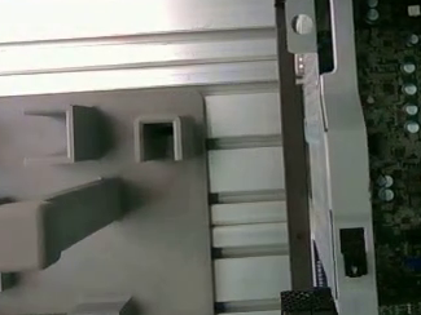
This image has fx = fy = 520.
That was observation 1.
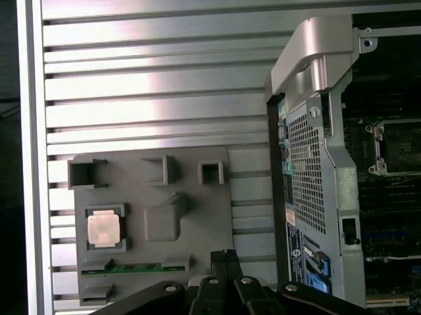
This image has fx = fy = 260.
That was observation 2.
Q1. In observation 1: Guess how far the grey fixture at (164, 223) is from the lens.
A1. 38.2 centimeters

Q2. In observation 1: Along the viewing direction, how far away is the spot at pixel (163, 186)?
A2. 38.0 centimeters

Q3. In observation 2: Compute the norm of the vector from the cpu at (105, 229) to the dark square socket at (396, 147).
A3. 40.1 centimeters

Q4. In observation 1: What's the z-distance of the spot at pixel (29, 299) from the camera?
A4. 39.6 centimeters

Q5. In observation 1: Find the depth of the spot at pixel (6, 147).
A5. 39.2 centimeters

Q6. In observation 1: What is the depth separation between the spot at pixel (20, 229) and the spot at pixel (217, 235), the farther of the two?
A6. 13.8 centimeters

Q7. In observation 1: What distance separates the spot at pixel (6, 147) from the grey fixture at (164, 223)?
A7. 12.7 centimeters

